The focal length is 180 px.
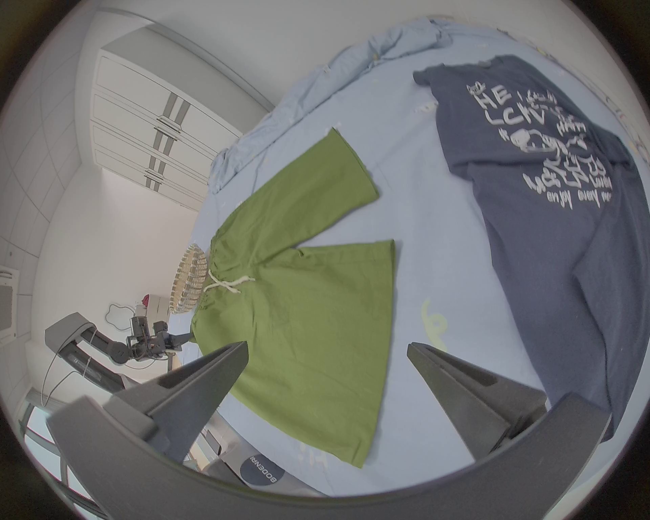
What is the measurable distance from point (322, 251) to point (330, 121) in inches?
15.34

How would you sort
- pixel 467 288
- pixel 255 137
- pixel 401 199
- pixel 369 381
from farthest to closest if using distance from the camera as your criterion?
1. pixel 255 137
2. pixel 401 199
3. pixel 369 381
4. pixel 467 288

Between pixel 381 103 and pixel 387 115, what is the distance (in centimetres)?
6.5

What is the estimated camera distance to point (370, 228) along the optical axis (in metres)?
0.222

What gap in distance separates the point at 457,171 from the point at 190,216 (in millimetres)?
2958

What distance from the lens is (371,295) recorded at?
19.1 cm

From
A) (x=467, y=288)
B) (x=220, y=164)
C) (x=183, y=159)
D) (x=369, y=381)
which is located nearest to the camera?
(x=467, y=288)

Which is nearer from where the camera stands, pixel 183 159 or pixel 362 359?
pixel 362 359

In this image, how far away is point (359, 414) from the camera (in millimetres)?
150

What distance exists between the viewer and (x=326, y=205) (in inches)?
10.95

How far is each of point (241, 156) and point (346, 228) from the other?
801 millimetres

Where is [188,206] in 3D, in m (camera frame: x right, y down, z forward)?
(-1.847, -0.734, 1.951)

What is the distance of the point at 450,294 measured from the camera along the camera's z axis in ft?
0.472

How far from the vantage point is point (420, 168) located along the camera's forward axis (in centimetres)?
20.1

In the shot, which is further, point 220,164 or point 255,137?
point 220,164

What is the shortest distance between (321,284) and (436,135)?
0.913 ft

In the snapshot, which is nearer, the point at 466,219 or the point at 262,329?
the point at 466,219

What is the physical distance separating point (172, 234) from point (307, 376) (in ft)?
9.839

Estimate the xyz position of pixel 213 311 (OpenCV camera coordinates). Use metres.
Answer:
(-0.279, 0.127, 0.384)

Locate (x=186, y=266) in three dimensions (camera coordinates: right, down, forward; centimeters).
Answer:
(-59.9, 2.4, 63.9)

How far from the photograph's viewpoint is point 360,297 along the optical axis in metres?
0.198

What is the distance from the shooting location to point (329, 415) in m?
0.166

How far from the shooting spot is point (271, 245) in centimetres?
31.5
